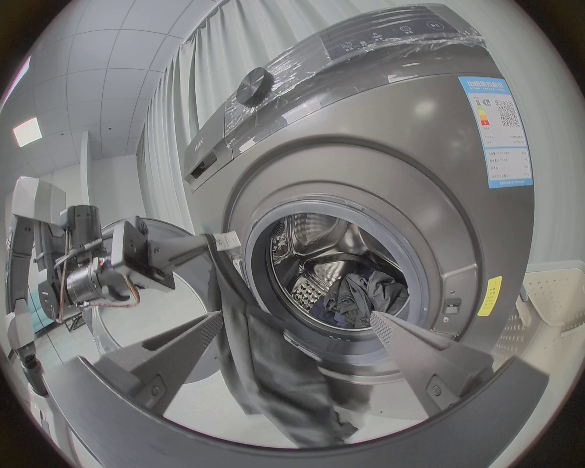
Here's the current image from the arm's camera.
**Question:** depth of the point at (200, 208)
**Answer:** about 35.5 cm

**Question:** depth of the point at (348, 100)
**Answer:** about 12.6 cm

**Question:** depth of the point at (156, 306)
**Answer:** about 25.8 cm

**Question:** depth of the point at (194, 181)
**Answer:** about 33.8 cm

**Question:** depth of the point at (326, 140)
**Answer:** about 15.7 cm

**Question:** depth of the point at (431, 287)
**Answer:** about 13.9 cm

